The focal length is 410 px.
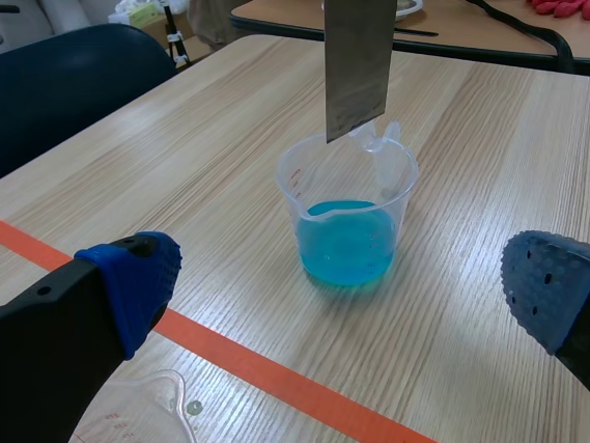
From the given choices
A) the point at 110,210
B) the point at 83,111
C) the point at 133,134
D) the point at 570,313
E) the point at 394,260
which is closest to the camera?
the point at 570,313

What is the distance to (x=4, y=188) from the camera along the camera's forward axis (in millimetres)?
456

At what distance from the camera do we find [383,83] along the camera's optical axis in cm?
22.4

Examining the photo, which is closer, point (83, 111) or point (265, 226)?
point (265, 226)

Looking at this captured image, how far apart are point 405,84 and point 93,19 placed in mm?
2216

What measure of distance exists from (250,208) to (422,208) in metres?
0.158

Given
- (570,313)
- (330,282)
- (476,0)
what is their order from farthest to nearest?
(476,0), (330,282), (570,313)

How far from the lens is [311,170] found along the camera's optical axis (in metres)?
0.314

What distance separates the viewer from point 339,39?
0.187 meters

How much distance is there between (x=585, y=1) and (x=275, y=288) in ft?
2.449

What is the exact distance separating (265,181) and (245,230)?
73 mm

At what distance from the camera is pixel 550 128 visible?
0.435 m

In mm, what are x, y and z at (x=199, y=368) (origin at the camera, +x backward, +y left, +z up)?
(-270, 63, -98)

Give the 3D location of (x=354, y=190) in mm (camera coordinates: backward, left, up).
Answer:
(-340, -49, 26)

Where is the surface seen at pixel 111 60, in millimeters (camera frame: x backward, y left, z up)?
(-615, 271, 238)

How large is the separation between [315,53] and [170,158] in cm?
32.3

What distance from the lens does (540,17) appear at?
2.195 ft

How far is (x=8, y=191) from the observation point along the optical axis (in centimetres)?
45.0

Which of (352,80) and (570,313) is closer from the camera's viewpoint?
(570,313)

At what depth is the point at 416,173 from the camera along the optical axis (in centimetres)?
25.9

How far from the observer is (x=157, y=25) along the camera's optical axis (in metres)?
1.926

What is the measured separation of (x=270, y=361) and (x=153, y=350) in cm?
8.4

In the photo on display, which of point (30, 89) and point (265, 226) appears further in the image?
point (30, 89)
